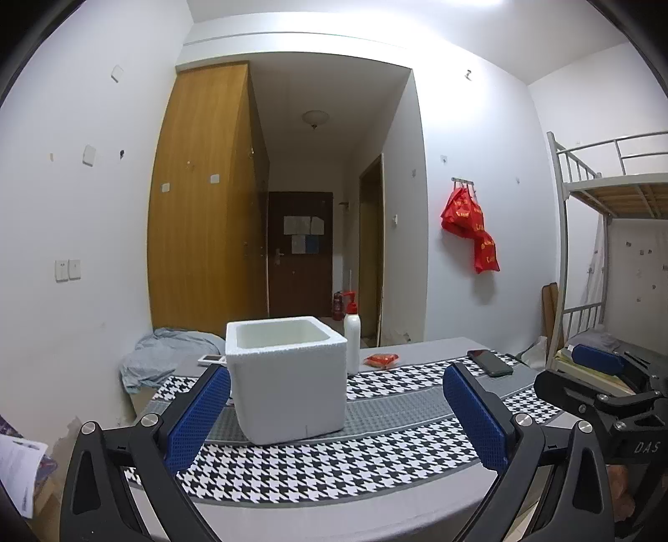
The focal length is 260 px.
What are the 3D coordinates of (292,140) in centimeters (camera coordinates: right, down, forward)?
(-58.2, -201.8, 301.3)

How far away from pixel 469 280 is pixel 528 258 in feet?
2.45

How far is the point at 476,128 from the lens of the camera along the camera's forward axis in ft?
4.96

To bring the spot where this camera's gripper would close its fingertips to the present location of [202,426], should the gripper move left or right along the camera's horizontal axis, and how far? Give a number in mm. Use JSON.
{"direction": "left", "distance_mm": 52}

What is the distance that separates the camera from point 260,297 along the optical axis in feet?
10.57

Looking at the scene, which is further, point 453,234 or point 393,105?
point 393,105

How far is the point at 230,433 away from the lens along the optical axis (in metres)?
0.35

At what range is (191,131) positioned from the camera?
1.29 metres

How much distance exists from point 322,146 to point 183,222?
2.58m

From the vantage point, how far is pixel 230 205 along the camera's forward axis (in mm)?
1489

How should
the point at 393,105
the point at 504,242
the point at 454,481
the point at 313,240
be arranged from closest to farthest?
the point at 454,481 < the point at 504,242 < the point at 393,105 < the point at 313,240

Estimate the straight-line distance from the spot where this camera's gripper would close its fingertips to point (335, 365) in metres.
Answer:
0.24

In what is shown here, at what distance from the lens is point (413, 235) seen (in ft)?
5.80

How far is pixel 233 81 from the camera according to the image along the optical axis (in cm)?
127.6

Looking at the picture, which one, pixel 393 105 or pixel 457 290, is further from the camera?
pixel 393 105

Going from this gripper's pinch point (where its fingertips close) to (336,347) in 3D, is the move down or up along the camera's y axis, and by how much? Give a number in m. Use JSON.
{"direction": "down", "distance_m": 0.045}

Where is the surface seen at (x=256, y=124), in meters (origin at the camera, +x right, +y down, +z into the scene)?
(-0.800, -1.674, 2.104)

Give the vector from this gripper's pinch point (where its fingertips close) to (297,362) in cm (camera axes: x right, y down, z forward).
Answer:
(-5.2, 6.2, 20.5)

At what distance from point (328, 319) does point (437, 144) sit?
3101mm

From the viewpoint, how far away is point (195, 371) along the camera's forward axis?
565 millimetres

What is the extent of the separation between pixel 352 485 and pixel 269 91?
2625mm

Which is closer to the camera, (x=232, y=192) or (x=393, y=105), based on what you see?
(x=232, y=192)

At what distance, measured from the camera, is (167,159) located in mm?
1286

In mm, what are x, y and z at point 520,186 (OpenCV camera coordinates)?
(1578, -887, 1646)

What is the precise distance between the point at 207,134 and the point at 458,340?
1.82 metres

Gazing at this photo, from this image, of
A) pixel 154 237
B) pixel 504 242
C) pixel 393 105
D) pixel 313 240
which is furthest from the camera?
pixel 313 240

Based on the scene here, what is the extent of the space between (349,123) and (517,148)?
1843 mm
